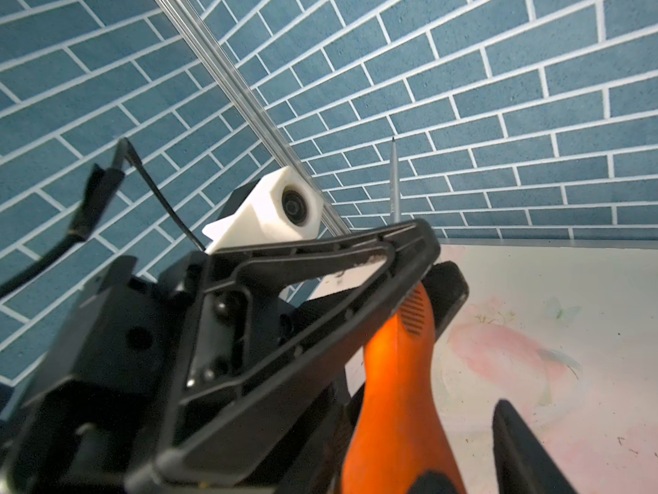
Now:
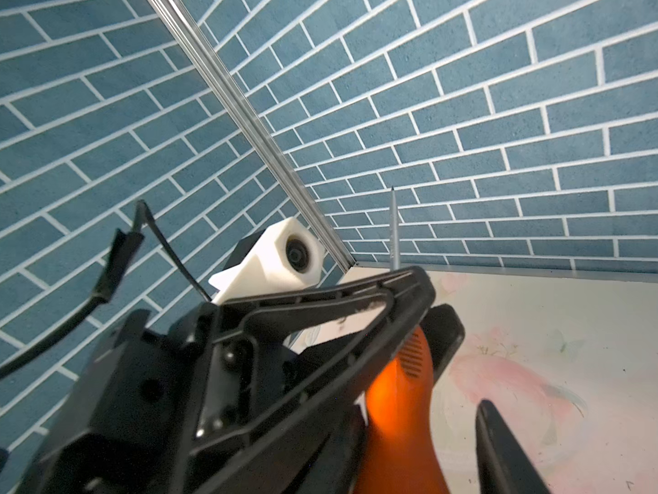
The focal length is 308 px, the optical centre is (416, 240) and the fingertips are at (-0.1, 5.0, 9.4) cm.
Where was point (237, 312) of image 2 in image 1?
[229, 262]
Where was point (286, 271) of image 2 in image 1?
[282, 223]
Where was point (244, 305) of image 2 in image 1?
[236, 255]
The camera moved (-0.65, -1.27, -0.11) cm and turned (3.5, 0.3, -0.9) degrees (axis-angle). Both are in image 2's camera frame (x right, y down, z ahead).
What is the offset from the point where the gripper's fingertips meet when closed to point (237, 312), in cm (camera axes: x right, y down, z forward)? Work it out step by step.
In image 1: (229, 262)
Lens distortion: small, but non-square pixels can throw off triangulation
Estimated depth ≈ 11.6 cm
Right of the camera ≈ -6.8 cm
Down from the camera ≈ 2.5 cm
Offset = (right, down, depth) - fingertips = (-6.8, 2.5, 11.6) - (-0.1, 5.0, 9.4) = (-6.7, -2.5, 2.2) cm
Between the fingers? no
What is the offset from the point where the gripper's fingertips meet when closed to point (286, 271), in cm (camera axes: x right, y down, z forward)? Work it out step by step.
In image 1: (282, 223)
Lens distortion: small, but non-square pixels can throw off triangulation
Estimated depth ≈ 16.7 cm
Right of the camera = (x - centre x) * depth / focal length = (286 - 416) * 16.7 / 308 = -7.0 cm
Down from the camera = (y - centre y) * depth / focal length = (271 - 240) * 16.7 / 308 = 1.7 cm
Offset = (right, down, depth) - fingertips = (-7.0, 1.7, 16.7) - (-0.1, 5.0, 9.4) = (-6.9, -3.3, 7.3) cm
Between the fingers? no
